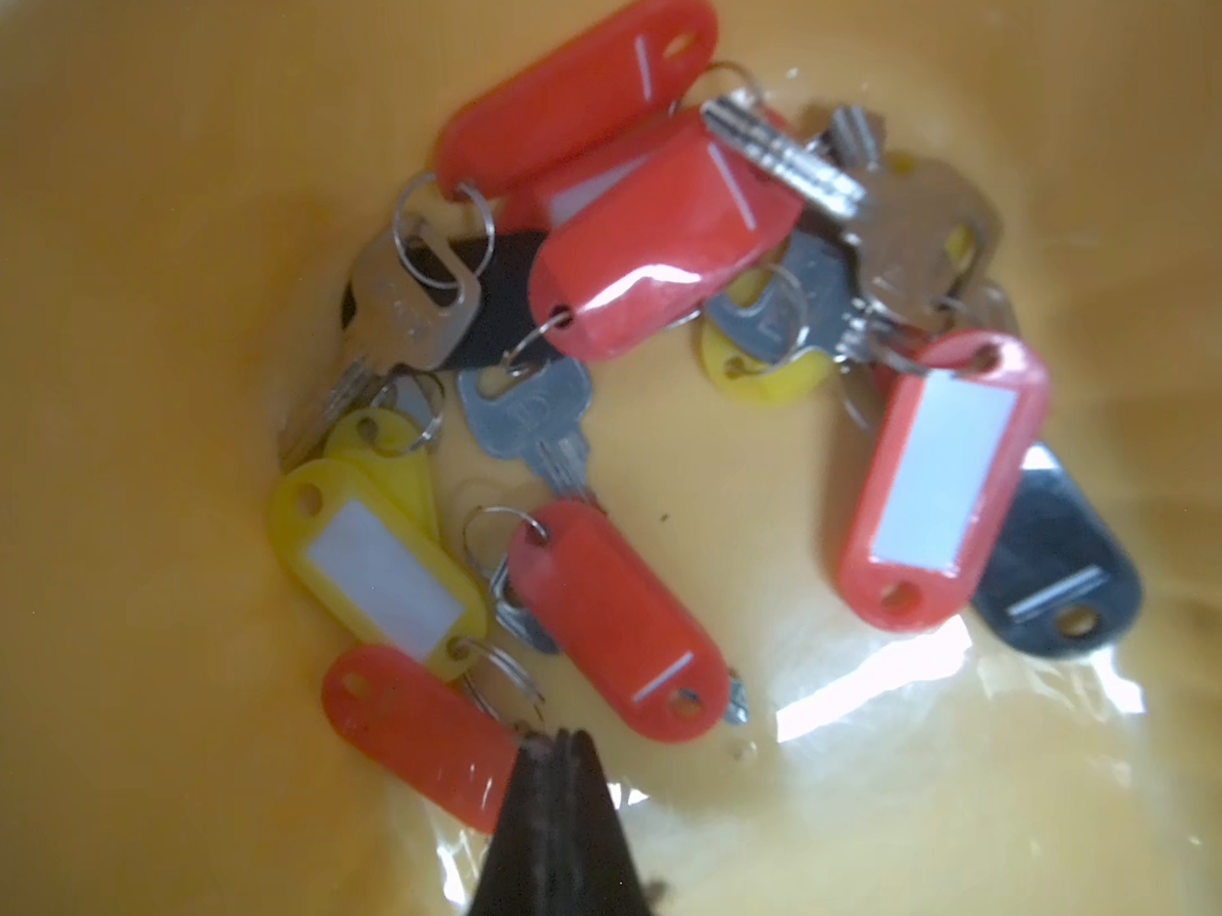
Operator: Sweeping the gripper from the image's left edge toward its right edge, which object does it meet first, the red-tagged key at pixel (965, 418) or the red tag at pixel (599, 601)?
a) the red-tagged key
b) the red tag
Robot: b) the red tag
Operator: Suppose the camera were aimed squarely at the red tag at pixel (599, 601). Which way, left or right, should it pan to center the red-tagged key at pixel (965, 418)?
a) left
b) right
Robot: b) right
